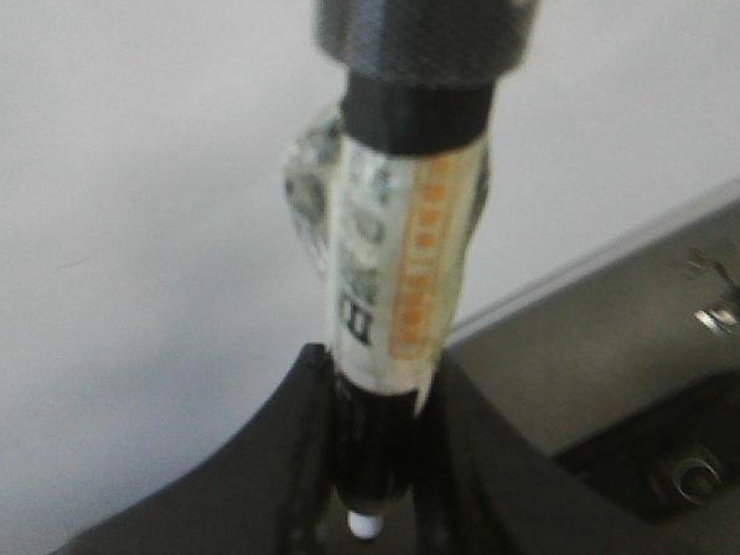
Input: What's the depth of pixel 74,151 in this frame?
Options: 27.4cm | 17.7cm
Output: 17.7cm
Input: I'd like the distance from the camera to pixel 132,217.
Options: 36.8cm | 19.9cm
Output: 19.9cm
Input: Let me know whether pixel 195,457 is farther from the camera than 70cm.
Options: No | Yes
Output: No
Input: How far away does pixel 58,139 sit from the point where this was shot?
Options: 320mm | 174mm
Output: 174mm
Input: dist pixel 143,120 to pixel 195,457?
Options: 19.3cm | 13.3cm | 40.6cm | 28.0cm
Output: 19.3cm
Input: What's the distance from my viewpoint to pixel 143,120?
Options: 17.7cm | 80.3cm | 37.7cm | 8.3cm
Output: 17.7cm
